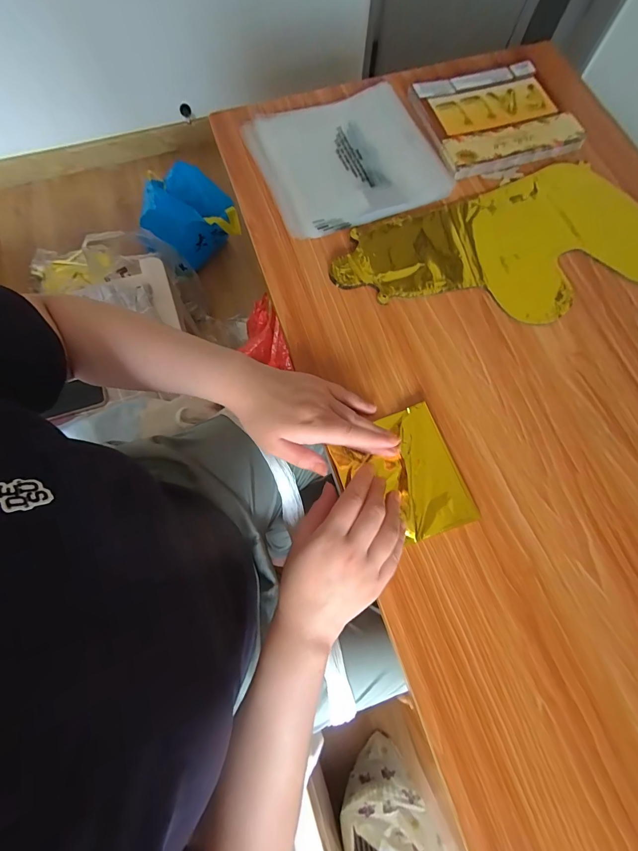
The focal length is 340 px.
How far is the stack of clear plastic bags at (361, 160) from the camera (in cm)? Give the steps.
Endpoints: (265, 182), (424, 136)
Physical span ≈ 21.6 cm
Span in the image = √((424 - 265)² + (182 - 136)²) = 166 px
Depth = focal length · physical span / span in the image = 340 · 21.6 / 166 = 44.2 cm
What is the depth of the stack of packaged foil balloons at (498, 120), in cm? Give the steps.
Endpoints: (444, 164), (571, 113)
Physical span ≈ 18.9 cm
Span in the image = √((571 - 444)² + (164 - 113)²) = 137 px
Depth = focal length · physical span / span in the image = 340 · 18.9 / 137 = 46.9 cm
